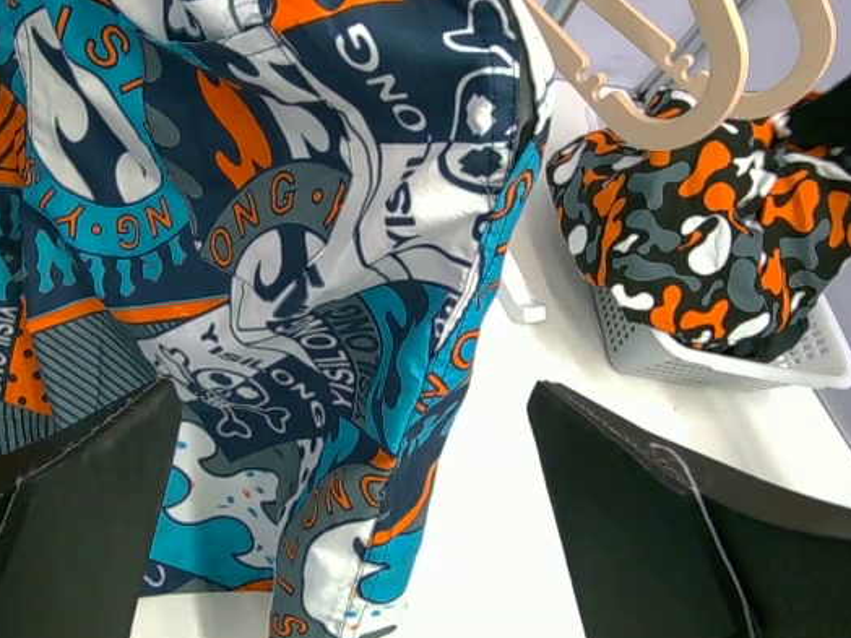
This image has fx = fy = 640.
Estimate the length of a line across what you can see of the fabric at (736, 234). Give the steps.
Actual size ~ 28.0 cm
Opposite edges: (580, 140), (823, 287)
Size in the image = sqrt((823 - 580)**2 + (287 - 140)**2) = 284 px
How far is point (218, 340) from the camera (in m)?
0.33
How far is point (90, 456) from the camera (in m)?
0.10
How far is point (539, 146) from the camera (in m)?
0.21
